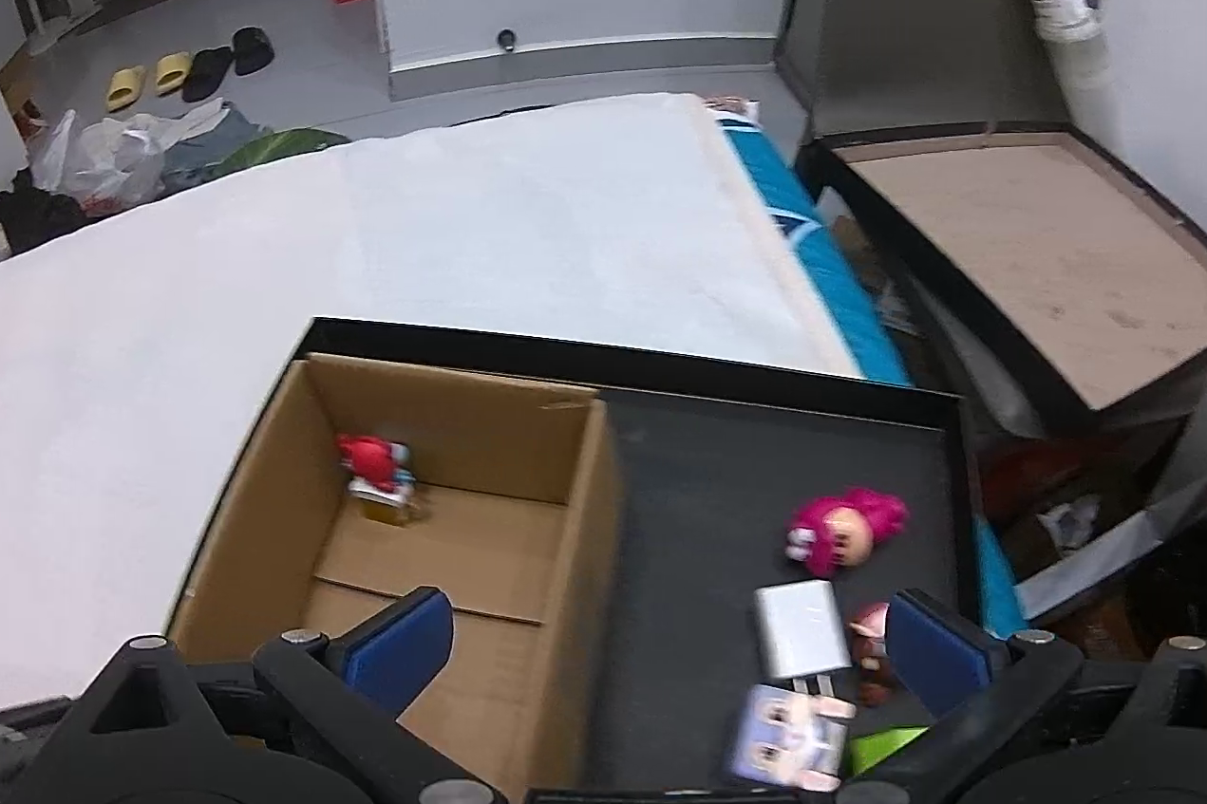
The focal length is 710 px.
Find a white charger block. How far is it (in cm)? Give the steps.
Position in the image: (800, 629)
Edges: (758, 637), (843, 623)
Apparent size = √((843 − 758)² + (637 − 623)²) = 86 px
Real size ≈ 4.3 cm
Depth = focal length × real size ÷ apparent size = 710 × 4.3 ÷ 86 = 35.5 cm
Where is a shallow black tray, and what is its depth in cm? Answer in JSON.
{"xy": [724, 482], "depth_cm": 39.9}
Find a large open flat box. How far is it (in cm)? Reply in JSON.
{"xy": [1027, 245], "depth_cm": 58.7}
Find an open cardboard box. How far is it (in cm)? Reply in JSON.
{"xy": [458, 482], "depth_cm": 36.8}
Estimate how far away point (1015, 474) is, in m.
0.62
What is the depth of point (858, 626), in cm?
33.7
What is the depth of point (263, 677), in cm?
7.4
